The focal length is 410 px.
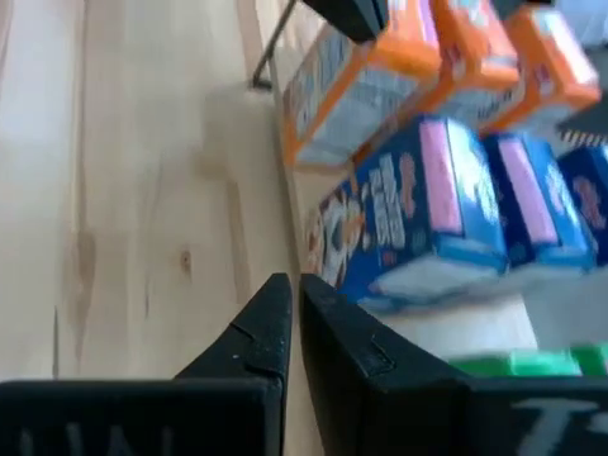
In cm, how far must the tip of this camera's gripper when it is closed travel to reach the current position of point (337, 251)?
12.8

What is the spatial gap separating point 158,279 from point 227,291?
0.161ft

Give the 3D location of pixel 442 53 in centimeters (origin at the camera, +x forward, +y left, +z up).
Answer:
(25.7, -8.3, 10.5)

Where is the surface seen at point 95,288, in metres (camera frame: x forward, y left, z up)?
(0.255, 0.135, -0.039)

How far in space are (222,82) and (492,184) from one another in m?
0.262

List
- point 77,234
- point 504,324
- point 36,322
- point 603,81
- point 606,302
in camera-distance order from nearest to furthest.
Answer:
point 36,322
point 77,234
point 504,324
point 606,302
point 603,81

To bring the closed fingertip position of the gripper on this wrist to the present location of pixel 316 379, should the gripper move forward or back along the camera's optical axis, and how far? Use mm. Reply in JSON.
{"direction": "back", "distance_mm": 23}

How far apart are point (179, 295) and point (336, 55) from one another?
186 millimetres

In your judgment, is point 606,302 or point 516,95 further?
point 606,302

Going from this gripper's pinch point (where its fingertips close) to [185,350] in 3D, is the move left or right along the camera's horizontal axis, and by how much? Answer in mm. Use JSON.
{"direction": "left", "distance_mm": 78}

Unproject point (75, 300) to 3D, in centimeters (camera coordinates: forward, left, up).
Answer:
(24.7, 14.4, -4.6)

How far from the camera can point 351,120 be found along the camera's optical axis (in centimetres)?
26.2

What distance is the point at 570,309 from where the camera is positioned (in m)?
1.750

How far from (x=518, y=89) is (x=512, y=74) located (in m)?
0.057

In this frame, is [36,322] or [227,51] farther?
[227,51]

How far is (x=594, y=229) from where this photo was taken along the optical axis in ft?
0.822

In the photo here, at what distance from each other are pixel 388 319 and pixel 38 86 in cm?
30.8

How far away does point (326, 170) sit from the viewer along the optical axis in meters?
0.320

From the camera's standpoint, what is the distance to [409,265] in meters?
0.181

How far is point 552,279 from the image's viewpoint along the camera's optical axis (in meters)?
0.224

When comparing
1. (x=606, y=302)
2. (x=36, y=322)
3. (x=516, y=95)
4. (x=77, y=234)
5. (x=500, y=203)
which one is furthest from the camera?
(x=606, y=302)

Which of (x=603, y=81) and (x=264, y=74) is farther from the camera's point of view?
(x=603, y=81)

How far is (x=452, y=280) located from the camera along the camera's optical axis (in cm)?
20.0

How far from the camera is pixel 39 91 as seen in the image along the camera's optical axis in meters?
0.289

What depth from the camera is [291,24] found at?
444mm

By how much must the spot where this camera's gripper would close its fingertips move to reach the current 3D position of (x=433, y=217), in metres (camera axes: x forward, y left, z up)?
(0.062, -0.052, 0.022)

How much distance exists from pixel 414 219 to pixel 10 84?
0.299 m
